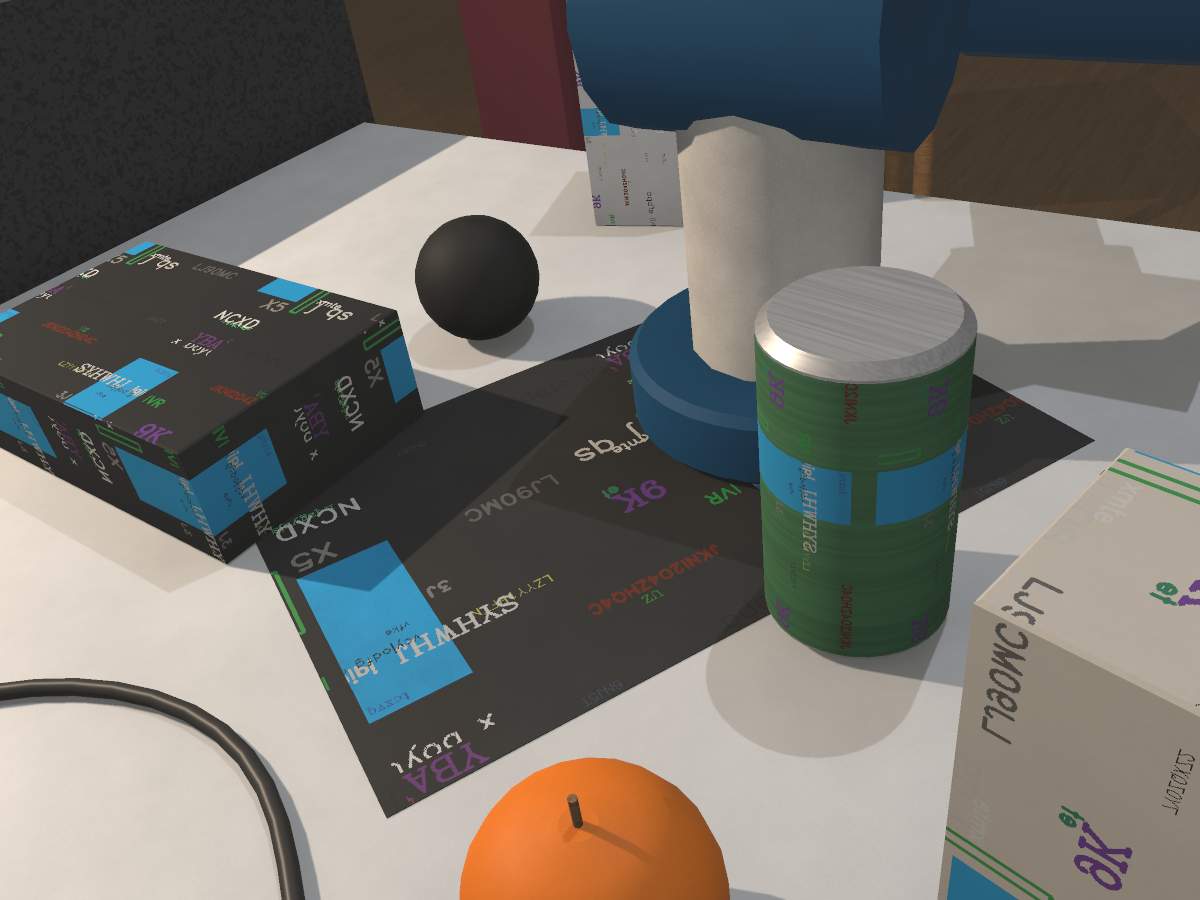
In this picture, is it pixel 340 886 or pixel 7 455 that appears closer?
pixel 340 886

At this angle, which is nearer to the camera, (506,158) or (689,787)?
(689,787)

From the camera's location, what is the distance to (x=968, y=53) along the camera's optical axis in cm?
48.8

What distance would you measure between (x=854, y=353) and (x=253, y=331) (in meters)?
0.30

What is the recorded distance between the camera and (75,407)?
456 mm

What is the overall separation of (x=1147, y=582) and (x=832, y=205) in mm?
261

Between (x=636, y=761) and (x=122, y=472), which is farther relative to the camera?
(x=122, y=472)

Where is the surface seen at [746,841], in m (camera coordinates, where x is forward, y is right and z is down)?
(0.318, 0.044, 0.118)

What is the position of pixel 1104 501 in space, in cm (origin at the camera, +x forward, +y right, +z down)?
(18.6, 8.9, 0.9)

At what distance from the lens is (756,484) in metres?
0.45

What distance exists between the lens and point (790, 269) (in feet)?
1.37

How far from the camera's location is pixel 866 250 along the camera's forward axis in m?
0.43

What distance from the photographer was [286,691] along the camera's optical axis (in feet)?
1.28

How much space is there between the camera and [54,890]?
33.3cm

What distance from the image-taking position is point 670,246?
2.128 feet

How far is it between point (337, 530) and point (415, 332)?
17.1 centimetres

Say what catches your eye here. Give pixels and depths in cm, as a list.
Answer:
- ball (477, 277): 53.8 cm

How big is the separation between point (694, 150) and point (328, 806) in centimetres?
27.2
